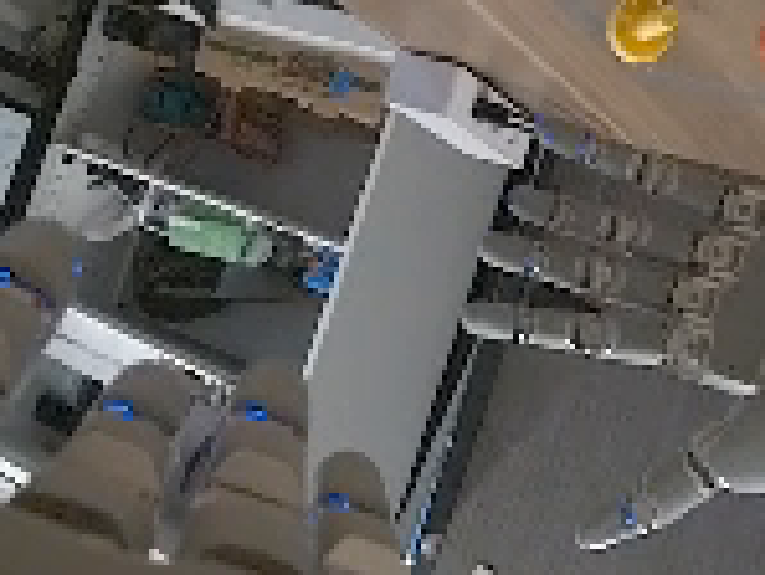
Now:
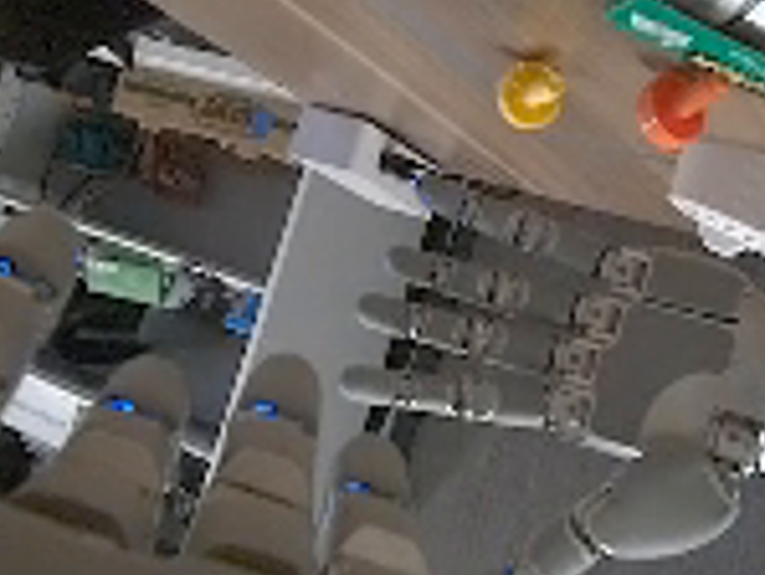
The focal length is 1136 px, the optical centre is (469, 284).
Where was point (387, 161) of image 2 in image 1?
[481, 109]
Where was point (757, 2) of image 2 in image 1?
out of view
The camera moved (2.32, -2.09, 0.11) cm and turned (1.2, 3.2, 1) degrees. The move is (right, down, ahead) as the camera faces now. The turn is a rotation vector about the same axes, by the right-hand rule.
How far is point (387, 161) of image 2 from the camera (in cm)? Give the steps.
Match in image 1: (481, 109)
Lens distortion: small, but non-square pixels can throw off triangulation
Depth by eye: about 97.5 cm
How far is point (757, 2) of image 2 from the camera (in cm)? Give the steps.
Match in image 1: out of view, so can't triangulate
Depth by eye: about 31.9 cm
